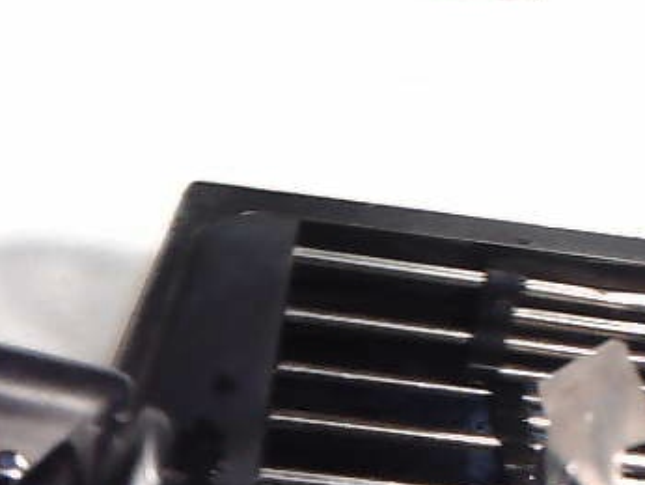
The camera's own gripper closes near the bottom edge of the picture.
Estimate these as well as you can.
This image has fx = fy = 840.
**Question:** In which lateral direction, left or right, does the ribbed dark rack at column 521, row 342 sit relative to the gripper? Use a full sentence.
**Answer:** Measured against the claw, the ribbed dark rack at column 521, row 342 lies right.

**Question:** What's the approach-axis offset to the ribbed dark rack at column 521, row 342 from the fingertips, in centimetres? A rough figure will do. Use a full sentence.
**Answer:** Along the tool axis, the ribbed dark rack at column 521, row 342 sits beyond the tool tip by 23 cm.

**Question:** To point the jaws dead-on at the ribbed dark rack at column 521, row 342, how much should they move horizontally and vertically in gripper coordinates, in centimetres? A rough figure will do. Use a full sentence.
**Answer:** In the gripper's frame, pointing the fingers straight at the ribbed dark rack at column 521, row 342 calls for a shift of 7 cm to the right and 19 cm down.

